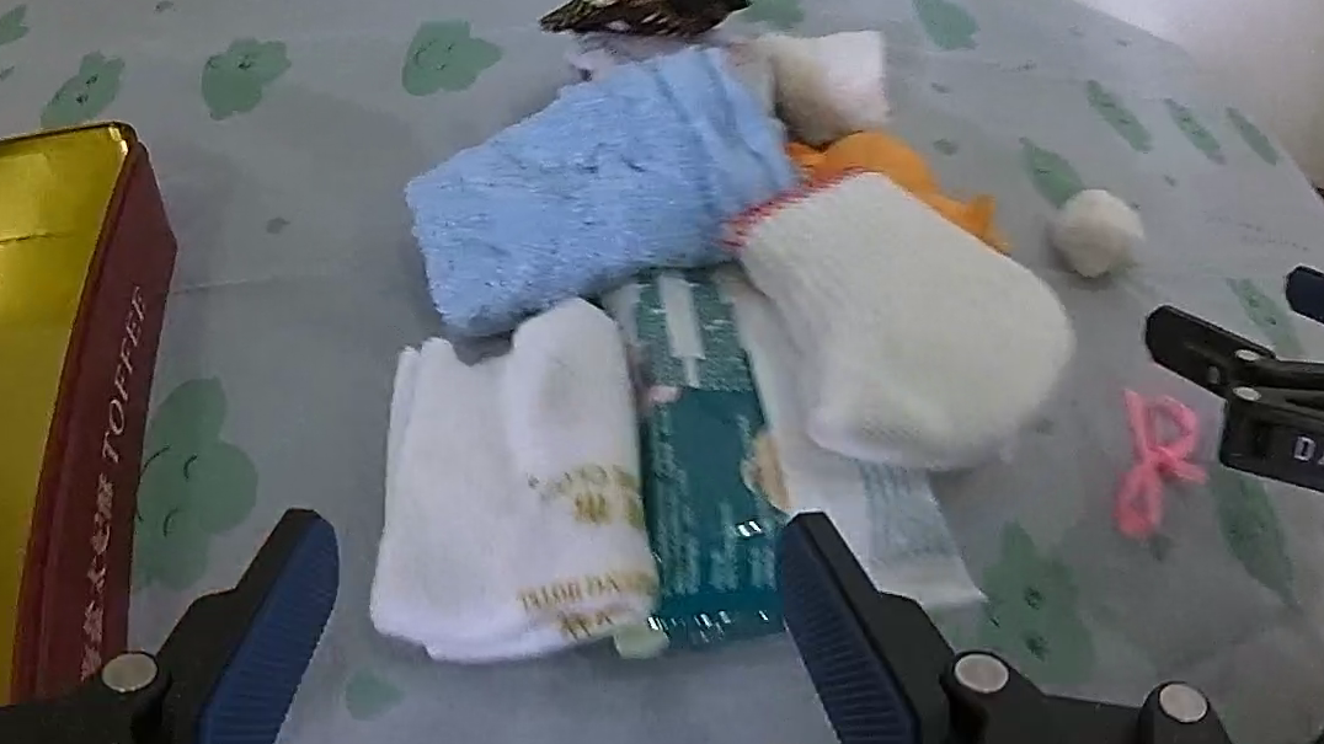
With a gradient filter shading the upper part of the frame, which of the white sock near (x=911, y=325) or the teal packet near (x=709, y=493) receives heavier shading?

The white sock.

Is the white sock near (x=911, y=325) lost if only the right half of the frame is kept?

No.

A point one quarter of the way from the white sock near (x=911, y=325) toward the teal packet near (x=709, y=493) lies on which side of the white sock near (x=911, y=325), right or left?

Left.

